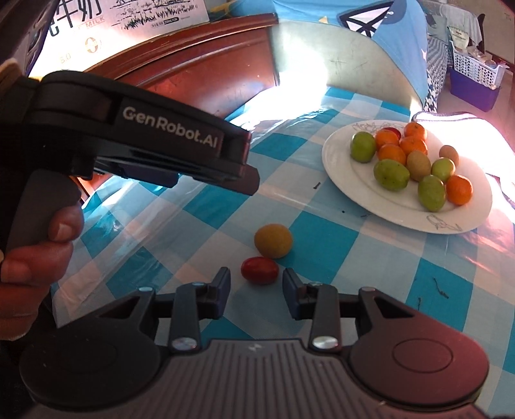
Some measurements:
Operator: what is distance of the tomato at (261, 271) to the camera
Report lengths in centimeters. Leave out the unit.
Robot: 16.4
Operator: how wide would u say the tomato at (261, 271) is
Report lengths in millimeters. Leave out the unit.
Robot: 27
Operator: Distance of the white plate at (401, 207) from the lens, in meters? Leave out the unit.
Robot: 0.179
